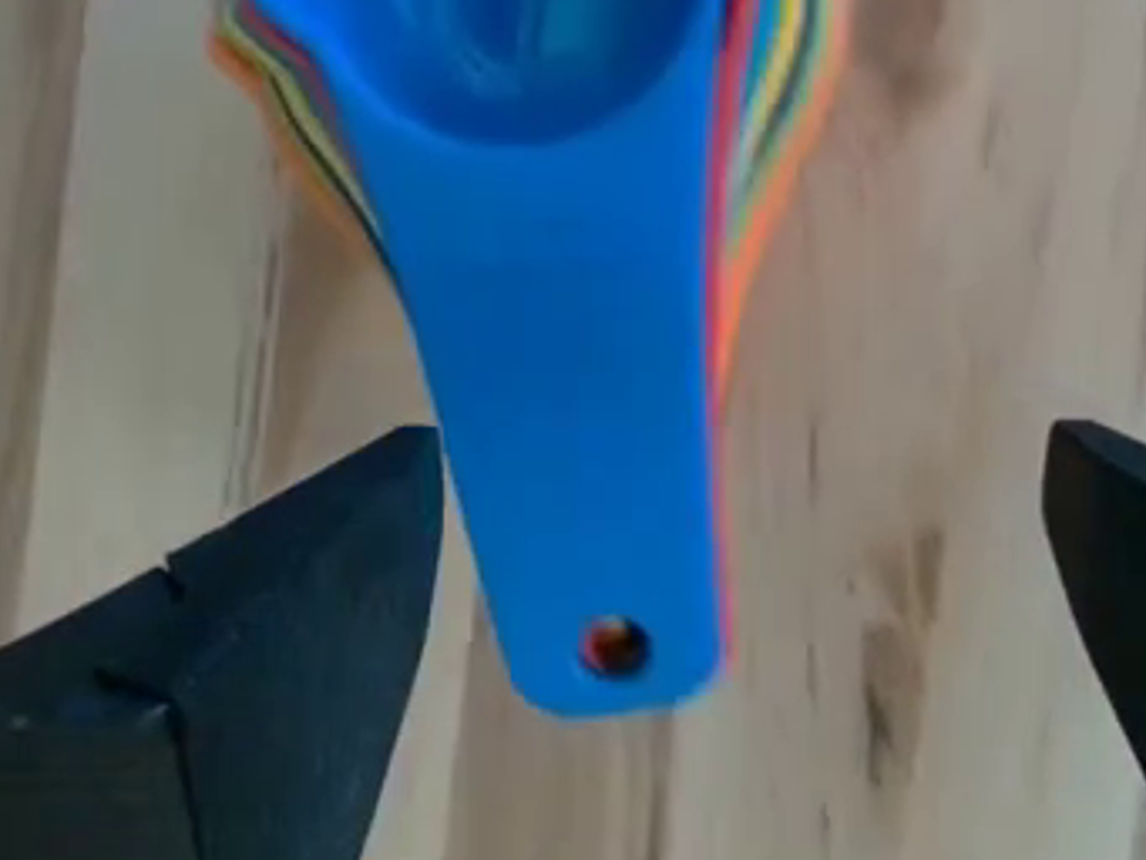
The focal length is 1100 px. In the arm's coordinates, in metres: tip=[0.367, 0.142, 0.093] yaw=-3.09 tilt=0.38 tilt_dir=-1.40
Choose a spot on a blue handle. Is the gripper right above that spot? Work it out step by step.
Blue handle: pixel (562, 529)
Spot straight below the gripper: (736, 387)
Offset right in the picture: about -0.024 m
Offset up in the picture: about -0.014 m
Picture right, in the arm's axes = (cos(yaw), sin(yaw)) = (cos(-3.09), sin(-3.09)) = (-0.999, -0.052)
Picture up, in the arm's axes = (-sin(yaw), cos(yaw)) = (0.052, -0.999)
Move = offset right * picture right + offset up * picture up = -0.024 * (-0.999, -0.052) + (-0.014) * (0.052, -0.999) = (0.023, 0.015) m
New position = tip + move = (0.367, 0.142) + (0.023, 0.015) = (0.390, 0.157) m
Length of the move = sqrt(0.023^2 + 0.015^2) = 0.027 m
Lined up (within 0.02 m)? 0.027 >= 0.02, so no
